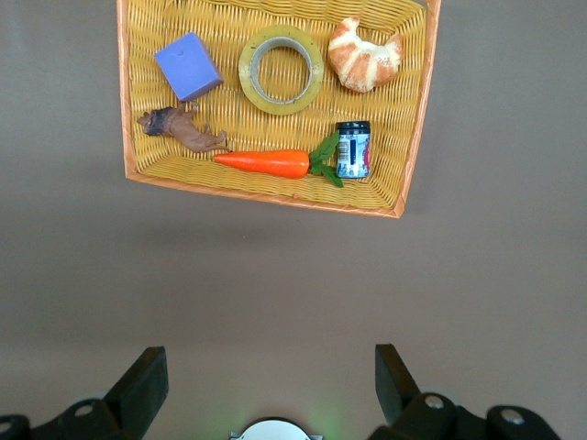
<question>Compute the distance between the fingertips and the yellow tray near x=266, y=196.</question>
<answer>35.1 cm</answer>
